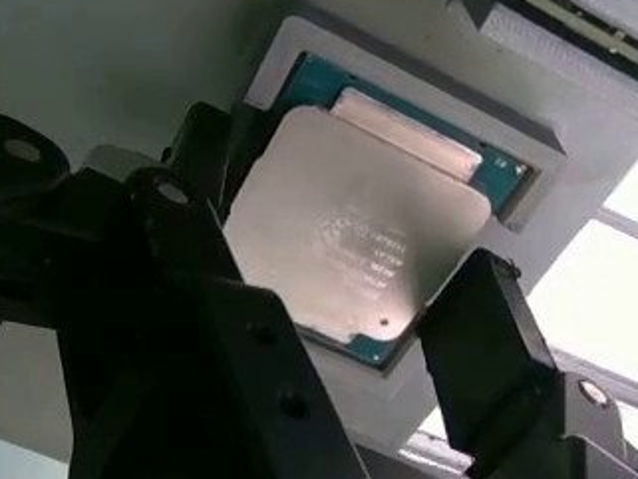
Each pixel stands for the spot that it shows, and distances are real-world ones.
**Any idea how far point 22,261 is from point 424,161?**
roughly 73 mm

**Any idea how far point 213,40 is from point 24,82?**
roughly 38 mm

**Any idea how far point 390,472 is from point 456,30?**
roughly 87 mm

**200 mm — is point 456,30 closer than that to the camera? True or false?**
true

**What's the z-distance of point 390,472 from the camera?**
roughly 85 mm

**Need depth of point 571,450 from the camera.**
roughly 98 mm

